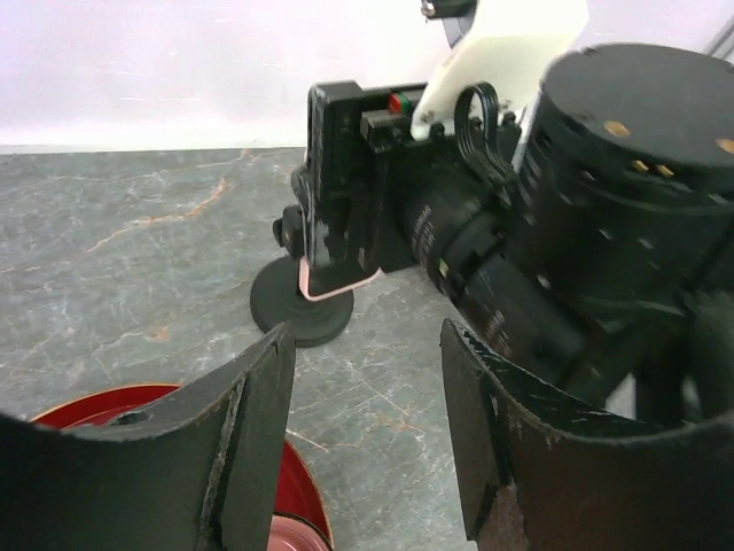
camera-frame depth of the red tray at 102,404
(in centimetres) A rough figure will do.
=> ~39 centimetres
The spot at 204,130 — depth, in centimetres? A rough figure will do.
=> ~60 centimetres
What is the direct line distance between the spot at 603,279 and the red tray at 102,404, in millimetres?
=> ~414 millimetres
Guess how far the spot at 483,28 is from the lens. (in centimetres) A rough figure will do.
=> ~15 centimetres
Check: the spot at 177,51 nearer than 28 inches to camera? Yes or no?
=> Yes
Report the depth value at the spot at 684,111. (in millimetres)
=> ~101 millimetres
